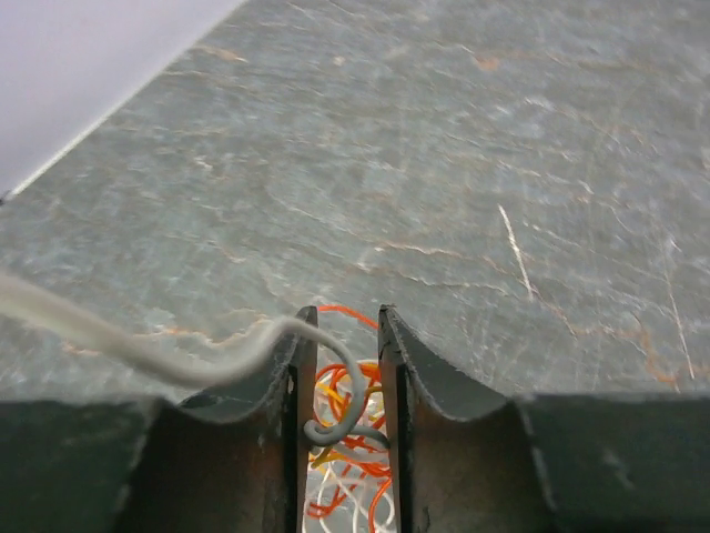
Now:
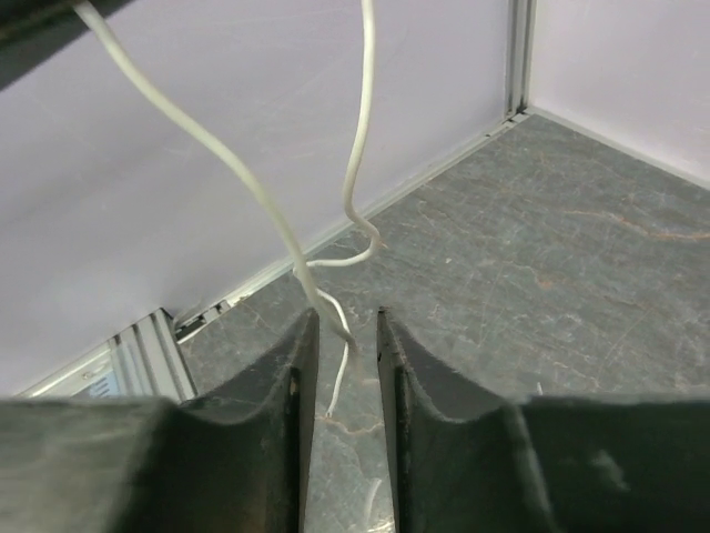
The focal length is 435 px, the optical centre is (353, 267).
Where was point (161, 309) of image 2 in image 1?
out of view
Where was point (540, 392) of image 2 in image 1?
[505, 219]
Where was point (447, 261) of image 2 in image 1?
[338, 61]
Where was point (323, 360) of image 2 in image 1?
[163, 243]
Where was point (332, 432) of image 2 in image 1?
[187, 349]
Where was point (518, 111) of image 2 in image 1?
out of view
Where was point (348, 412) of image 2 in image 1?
[210, 313]
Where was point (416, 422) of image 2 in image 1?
on the gripper
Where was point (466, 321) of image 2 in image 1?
[377, 139]
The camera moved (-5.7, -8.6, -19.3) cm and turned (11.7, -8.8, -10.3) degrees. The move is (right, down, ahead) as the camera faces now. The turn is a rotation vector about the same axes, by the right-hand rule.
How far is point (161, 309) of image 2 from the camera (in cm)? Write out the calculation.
Same point in image 1: out of view, so can't triangulate
Depth ~ 66.2 cm
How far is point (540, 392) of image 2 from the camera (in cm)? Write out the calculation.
Same point in image 1: (505, 219)
Lens distortion: small
Without the rotation = (505, 219) rotated by (-11.7, 8.8, 10.3) degrees = (584, 344)
Disparity in y = 344 - 392 = -48 px
Pixels from centre = 344 - 267 = 77 px
Depth = (focal length * move down - pixels from centre * move ahead) / disparity = (435 * (-8.6) - 77 * (-19.3)) / (-48) = (-3741 - (-1486.1)) / (-48) = -2254.9 / (-48) = 47.0 cm
